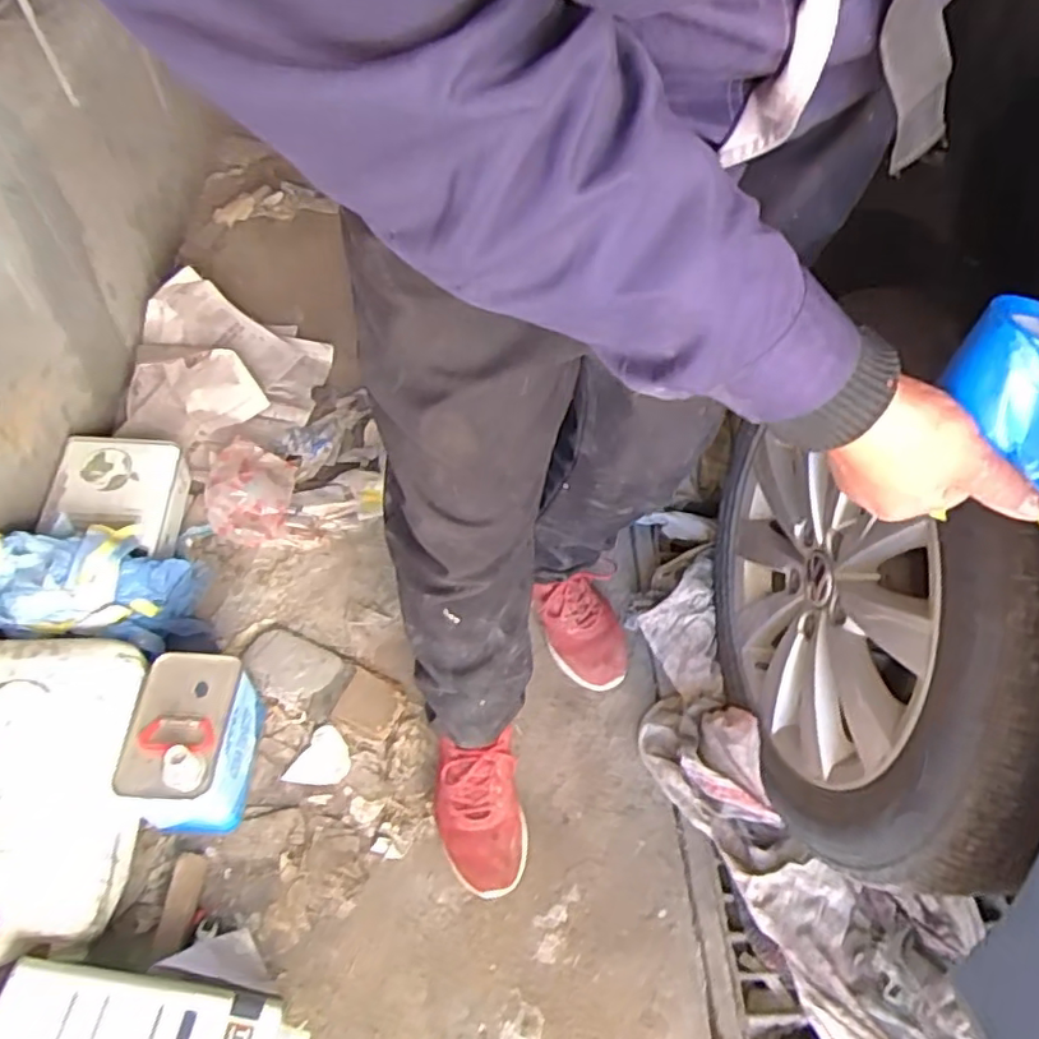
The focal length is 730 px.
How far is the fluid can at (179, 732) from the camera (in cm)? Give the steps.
Edge pixels: (187, 653), (187, 833)
True span ~ 22.2 cm
Apparent span = 833 - 653 = 180 px
Distance = focal length * true span / apparent span = 730 * 22.2 / 180 = 90.0 cm
